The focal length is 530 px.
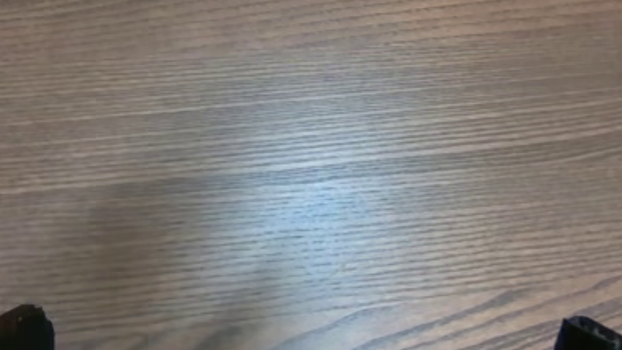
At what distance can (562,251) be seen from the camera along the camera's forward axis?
0.36 m

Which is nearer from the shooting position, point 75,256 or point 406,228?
point 75,256

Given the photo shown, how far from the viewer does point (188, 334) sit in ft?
1.04

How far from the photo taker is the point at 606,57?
0.39 metres

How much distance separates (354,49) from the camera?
358 mm

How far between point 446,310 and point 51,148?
26.6cm

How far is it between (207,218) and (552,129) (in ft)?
0.81

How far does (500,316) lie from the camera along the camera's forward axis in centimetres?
34.8

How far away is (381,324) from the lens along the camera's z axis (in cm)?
33.5

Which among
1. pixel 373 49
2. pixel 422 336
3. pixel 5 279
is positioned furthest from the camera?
pixel 373 49

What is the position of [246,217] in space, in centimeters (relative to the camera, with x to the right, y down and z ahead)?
(-4.0, 2.6, 33.2)

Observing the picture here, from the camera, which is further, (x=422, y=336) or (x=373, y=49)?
(x=373, y=49)

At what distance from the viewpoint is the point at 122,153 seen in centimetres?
32.5

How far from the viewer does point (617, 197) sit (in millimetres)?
373

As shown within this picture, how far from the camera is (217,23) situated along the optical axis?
346mm

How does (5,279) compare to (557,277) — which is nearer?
(5,279)

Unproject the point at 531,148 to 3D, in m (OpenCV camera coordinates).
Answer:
(0.154, -0.018, 0.368)

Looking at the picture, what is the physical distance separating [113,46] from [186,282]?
0.513ft

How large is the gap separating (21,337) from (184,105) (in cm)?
26.1

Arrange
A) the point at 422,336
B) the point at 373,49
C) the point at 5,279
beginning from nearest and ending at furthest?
the point at 5,279 < the point at 422,336 < the point at 373,49

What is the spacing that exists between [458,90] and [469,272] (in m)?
0.12

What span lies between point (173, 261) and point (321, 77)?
0.15 metres

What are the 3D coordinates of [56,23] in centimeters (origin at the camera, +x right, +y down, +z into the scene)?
(-16.2, -9.6, 33.0)
